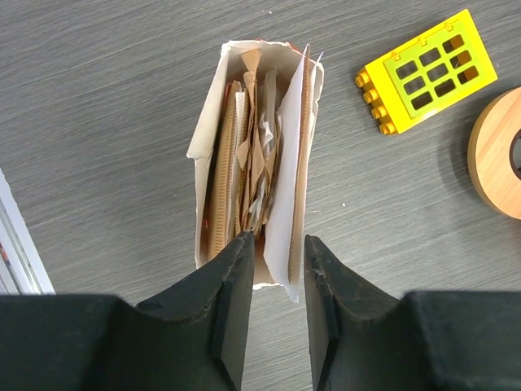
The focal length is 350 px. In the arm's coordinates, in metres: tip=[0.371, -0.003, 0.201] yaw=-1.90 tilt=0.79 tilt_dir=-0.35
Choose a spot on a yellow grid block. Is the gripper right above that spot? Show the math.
Yellow grid block: at (437, 68)
Going straight down, the gripper lands at: (276, 227)
Gap right in the image ≈ 0.136 m
Gap up in the image ≈ 0.115 m
Image right, in the arm's axes = (cos(yaw), sin(yaw)) = (cos(-1.90), sin(-1.90)) = (-0.323, -0.946)
Image up, in the arm's axes = (-sin(yaw), cos(yaw)) = (0.946, -0.323)
Move = gap right × image right + gap up × image up = 0.136 × (-0.323, -0.946) + 0.115 × (0.946, -0.323) = (0.065, -0.166) m
Target = tip + move = (0.371, -0.003) + (0.065, -0.166) = (0.436, -0.169) m
Distance to move = √(0.065² + (-0.166)²) = 0.178 m
Lined up (within 0.02 m)? 0.178 ≥ 0.02, so no
